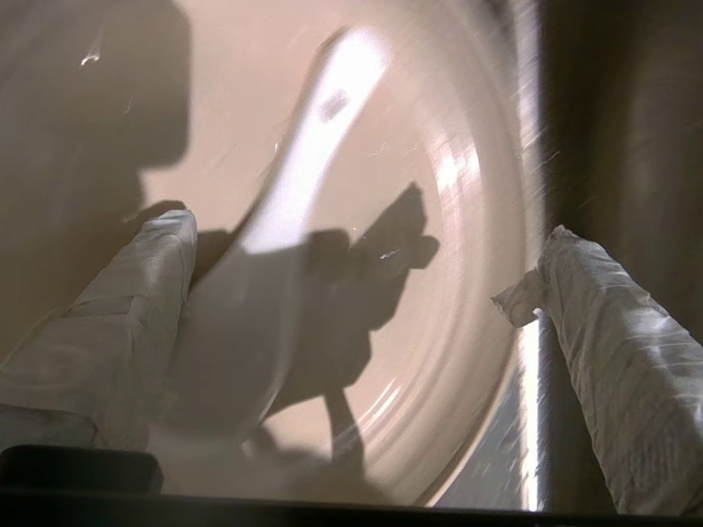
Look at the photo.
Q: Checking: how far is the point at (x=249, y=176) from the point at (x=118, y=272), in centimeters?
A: 6.6
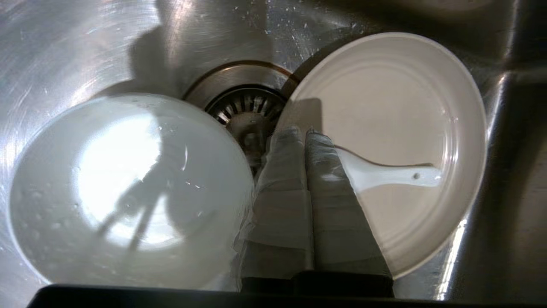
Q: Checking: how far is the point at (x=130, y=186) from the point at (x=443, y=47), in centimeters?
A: 26.4
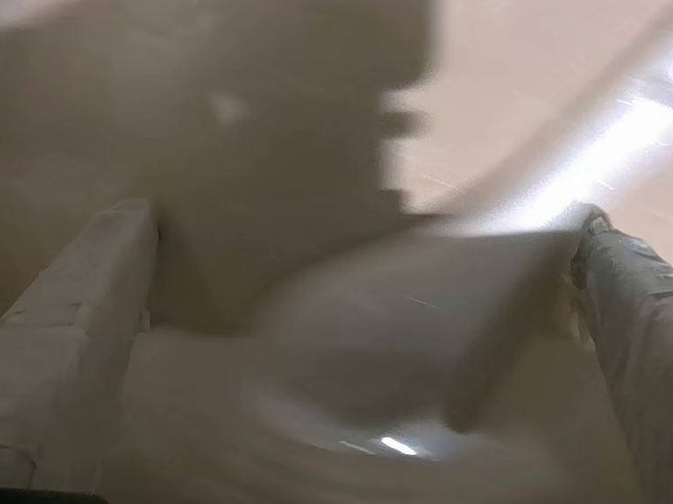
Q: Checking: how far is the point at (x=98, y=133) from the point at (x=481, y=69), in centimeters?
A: 8.7
